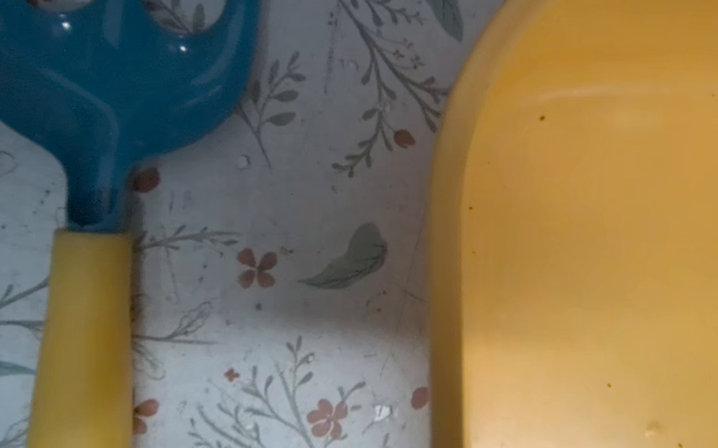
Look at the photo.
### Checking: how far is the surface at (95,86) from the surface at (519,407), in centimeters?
Roughly 14.9 cm.

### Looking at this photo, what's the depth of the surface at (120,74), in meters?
Roughly 0.136 m.

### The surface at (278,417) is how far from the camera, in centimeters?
Roughly 14.5 cm.

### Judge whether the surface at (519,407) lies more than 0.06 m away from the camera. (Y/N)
Y.

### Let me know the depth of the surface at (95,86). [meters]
Roughly 0.135 m.

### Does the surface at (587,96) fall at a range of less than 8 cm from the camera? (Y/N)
N.

